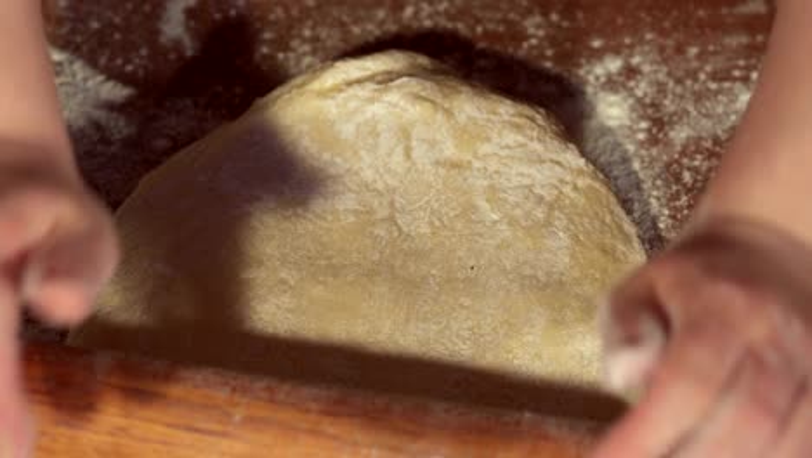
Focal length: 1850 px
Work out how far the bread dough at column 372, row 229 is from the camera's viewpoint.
95.1 centimetres
